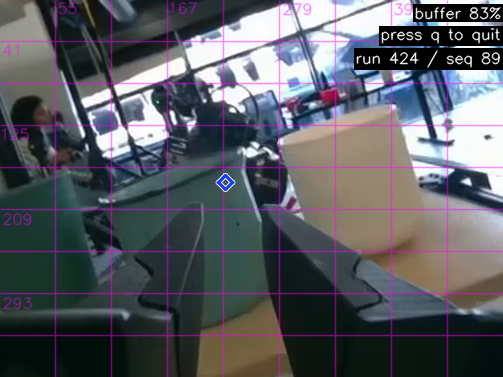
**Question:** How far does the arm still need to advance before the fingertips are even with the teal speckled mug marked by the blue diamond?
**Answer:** 142 mm

